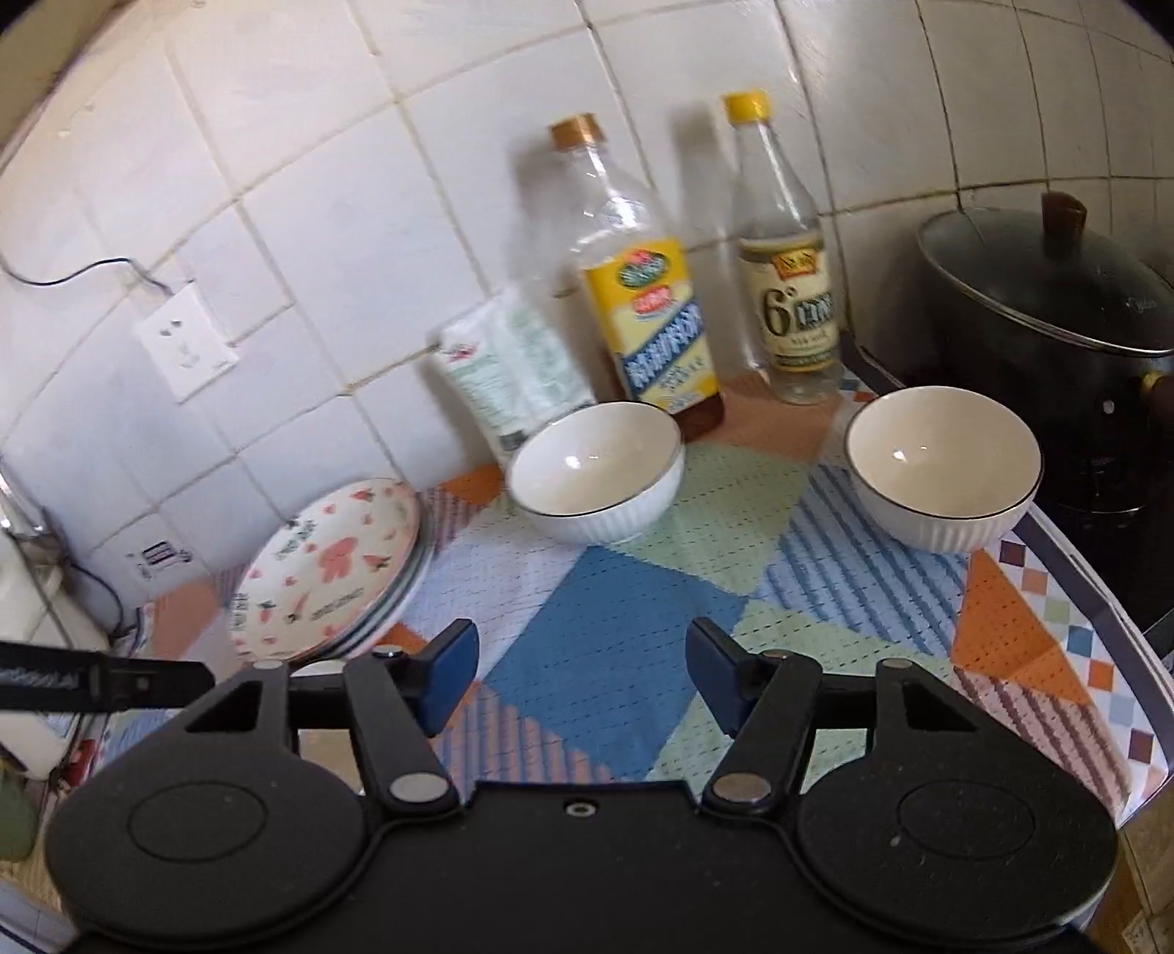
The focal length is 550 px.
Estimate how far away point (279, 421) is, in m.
0.460
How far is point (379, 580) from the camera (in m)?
0.404
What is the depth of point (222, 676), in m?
0.424
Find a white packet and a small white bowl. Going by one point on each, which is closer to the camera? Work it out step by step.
White packet: pixel (507, 362), depth ~ 41.5 cm
Small white bowl: pixel (947, 468), depth ~ 27.7 cm
Comparison: 27.7 < 41.5
Answer: small white bowl
